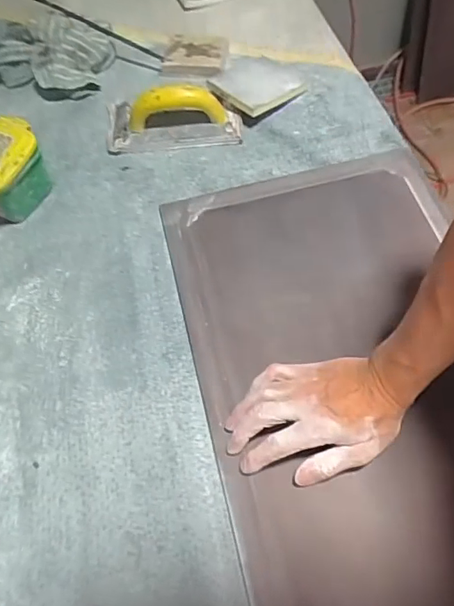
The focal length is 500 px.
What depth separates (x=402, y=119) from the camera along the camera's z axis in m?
1.74

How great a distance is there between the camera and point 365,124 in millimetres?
715

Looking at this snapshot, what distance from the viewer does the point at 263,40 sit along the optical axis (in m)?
0.95

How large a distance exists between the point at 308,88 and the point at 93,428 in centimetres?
56.7

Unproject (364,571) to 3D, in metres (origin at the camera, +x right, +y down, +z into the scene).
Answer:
(0.122, 0.238, 0.442)

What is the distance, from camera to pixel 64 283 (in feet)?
2.05

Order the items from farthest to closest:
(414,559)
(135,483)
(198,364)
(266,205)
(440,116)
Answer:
1. (440,116)
2. (266,205)
3. (198,364)
4. (135,483)
5. (414,559)

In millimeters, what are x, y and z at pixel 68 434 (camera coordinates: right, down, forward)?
(-167, 139, 529)

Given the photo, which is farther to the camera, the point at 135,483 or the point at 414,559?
the point at 135,483

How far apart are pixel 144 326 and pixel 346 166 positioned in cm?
33.9

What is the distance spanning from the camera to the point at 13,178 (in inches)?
24.32

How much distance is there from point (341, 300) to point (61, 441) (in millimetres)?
341

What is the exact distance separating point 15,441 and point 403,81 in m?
1.86

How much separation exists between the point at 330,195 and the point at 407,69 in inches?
56.69

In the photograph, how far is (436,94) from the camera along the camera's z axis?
1.75 m

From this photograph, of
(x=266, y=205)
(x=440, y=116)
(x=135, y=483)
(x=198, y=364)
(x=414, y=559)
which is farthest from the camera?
(x=440, y=116)

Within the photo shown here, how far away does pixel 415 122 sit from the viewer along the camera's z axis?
1731 millimetres

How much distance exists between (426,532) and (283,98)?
0.58 meters

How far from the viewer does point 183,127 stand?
73.0 cm

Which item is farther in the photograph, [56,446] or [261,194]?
[261,194]

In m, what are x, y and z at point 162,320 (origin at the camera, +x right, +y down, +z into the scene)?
(-0.075, 0.021, 0.586)

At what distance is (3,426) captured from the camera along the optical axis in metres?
0.54

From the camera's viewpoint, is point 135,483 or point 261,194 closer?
point 135,483
